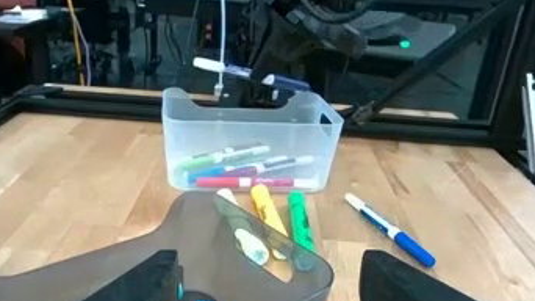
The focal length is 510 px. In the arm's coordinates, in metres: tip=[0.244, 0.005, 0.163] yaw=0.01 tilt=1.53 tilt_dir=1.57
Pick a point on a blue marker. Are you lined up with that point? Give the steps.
Blue marker: pixel (407, 243)
Where the gripper would land, going straight down: below the image
Offset right in the image ≈ 0.173 m
Offset up in the image ≈ 0.305 m
Image right, in the arm's axes = (cos(yaw), sin(yaw)) = (cos(0.01), sin(0.01)) = (1.000, 0.010)
Image up, in the arm's axes = (-sin(yaw), cos(yaw)) = (-0.010, 1.000)
Move = offset right × image right + offset up × image up = 0.173 × (1.000, 0.010) + 0.305 × (-0.010, 1.000) = (0.170, 0.307) m
New position = tip + move = (0.244, 0.005) + (0.170, 0.307) = (0.414, 0.312) m
Length of the move = √(0.170² + 0.307²) = 0.351 m
Lined up (within 0.02 m)? 0.351 ≥ 0.02, so no
